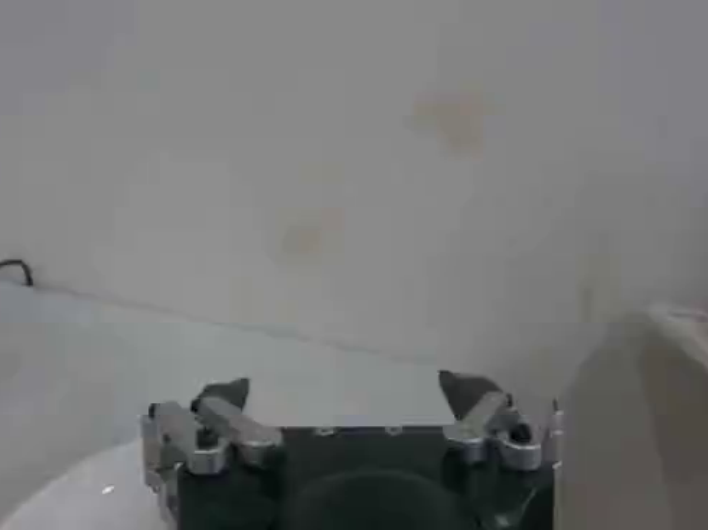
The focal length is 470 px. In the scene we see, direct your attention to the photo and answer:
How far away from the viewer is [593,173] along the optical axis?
22.71 inches

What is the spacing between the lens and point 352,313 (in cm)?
63.5

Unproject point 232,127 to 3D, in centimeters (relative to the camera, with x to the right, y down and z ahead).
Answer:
(-14.2, -16.0, 54.2)

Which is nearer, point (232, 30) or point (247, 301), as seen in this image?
point (232, 30)

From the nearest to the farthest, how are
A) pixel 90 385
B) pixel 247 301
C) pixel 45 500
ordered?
1. pixel 45 500
2. pixel 90 385
3. pixel 247 301

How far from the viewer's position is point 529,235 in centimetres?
60.3

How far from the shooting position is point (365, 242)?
599 millimetres

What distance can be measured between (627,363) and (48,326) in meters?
0.775

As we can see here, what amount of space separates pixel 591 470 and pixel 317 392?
497 millimetres

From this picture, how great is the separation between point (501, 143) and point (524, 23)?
12.5 cm

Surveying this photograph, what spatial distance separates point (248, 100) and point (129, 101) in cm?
14.0

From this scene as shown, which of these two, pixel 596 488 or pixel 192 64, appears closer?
pixel 192 64

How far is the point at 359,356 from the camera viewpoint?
603 millimetres

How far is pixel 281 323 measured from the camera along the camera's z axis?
0.637 m

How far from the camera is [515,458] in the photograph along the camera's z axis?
0.410ft

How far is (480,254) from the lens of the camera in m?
0.610

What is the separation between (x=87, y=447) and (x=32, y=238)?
0.328 metres

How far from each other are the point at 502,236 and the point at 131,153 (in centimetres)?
46.6

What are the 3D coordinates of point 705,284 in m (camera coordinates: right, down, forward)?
(0.457, 0.025, 0.634)

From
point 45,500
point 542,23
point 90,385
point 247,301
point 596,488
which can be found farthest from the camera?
point 596,488

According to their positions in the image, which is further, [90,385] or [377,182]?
[377,182]

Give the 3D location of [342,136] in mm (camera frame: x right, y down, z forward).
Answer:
(-14, -150, 550)

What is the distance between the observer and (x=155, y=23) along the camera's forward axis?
1.640ft
